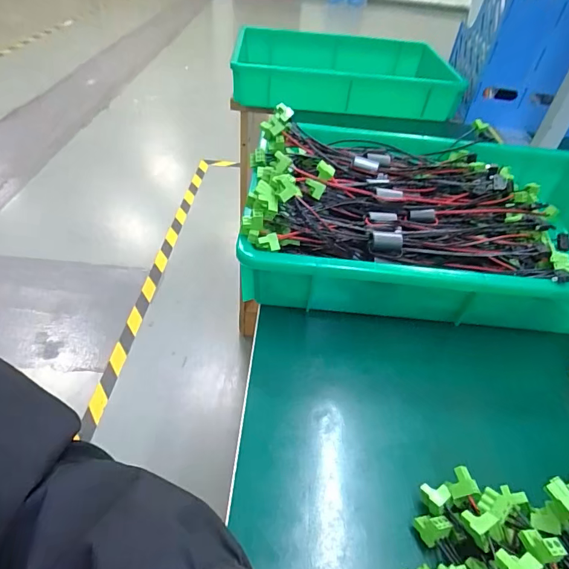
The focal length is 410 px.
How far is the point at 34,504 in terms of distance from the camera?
0.236 metres

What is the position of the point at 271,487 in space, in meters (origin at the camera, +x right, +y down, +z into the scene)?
(-0.009, 0.144, 0.292)

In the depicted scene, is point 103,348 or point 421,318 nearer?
point 421,318

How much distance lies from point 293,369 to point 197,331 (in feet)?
3.732

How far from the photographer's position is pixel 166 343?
1385 millimetres

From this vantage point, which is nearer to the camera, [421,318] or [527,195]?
[421,318]

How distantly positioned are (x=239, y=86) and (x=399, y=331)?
0.621m

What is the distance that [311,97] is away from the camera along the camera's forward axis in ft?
2.601

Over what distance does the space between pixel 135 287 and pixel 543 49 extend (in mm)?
1415

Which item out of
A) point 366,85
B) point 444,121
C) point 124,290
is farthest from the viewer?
point 124,290

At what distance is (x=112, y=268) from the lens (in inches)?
65.74

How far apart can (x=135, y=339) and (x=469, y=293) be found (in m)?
1.222

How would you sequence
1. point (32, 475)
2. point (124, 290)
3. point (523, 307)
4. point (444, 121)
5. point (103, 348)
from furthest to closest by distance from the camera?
point (124, 290) > point (103, 348) > point (444, 121) > point (523, 307) > point (32, 475)

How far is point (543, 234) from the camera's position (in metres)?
0.397

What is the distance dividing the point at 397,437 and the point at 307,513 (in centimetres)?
9.8

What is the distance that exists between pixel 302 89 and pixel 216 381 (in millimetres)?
893

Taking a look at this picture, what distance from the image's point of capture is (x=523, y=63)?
77.7 centimetres

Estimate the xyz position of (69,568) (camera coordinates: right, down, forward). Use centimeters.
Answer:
(-10.7, 14.1, 20.5)

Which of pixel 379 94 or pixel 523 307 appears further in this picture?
pixel 379 94

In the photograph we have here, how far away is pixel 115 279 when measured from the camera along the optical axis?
161.8cm

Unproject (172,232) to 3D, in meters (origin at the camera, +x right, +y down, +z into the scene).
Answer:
(-0.517, -0.241, 1.900)

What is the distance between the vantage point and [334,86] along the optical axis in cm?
76.9

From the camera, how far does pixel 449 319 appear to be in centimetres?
41.2
